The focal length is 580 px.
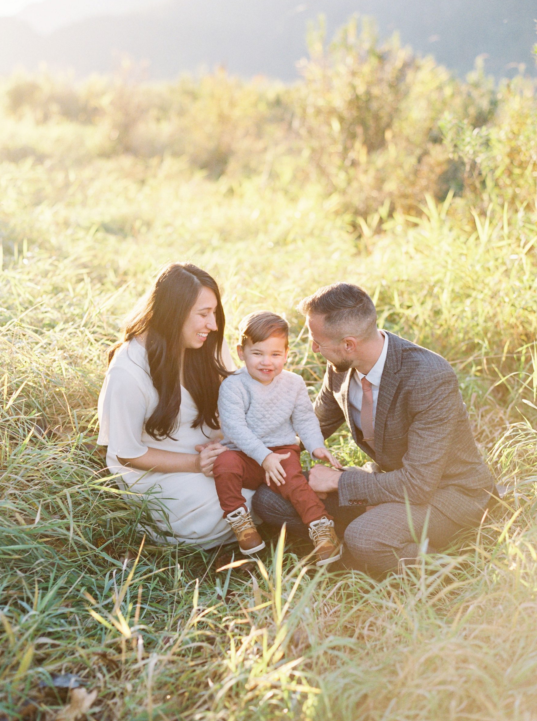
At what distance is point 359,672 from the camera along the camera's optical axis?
1759 mm

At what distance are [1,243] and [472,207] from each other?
4.16 metres

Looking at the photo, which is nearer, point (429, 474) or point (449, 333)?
point (429, 474)

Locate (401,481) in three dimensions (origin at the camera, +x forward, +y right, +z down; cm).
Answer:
(248, 57, 52)

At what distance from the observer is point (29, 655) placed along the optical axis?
5.68ft

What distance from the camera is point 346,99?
738cm

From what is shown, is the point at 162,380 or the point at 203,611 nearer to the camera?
the point at 203,611

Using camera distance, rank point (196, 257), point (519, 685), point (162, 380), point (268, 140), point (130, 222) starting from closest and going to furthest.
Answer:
point (519, 685)
point (162, 380)
point (196, 257)
point (130, 222)
point (268, 140)

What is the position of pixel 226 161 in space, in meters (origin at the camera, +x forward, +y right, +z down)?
(11.14, -0.81, -3.81)

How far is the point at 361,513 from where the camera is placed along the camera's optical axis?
8.93 ft

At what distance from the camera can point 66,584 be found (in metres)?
2.28

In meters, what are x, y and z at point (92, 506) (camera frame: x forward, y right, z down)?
(2.58, -0.79, 0.65)

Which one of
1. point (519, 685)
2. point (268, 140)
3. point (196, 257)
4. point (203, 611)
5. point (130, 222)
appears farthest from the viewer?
point (268, 140)

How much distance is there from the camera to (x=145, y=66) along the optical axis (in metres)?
13.2

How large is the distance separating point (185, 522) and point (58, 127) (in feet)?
36.8

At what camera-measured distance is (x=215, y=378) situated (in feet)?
9.41

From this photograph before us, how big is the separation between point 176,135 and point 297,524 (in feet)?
36.2

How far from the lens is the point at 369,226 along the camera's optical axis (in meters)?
6.54

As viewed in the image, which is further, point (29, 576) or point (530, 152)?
point (530, 152)

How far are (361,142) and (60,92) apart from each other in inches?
422

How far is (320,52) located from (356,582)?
700 cm

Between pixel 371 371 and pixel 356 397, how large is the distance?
210mm

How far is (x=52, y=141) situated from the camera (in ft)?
33.5
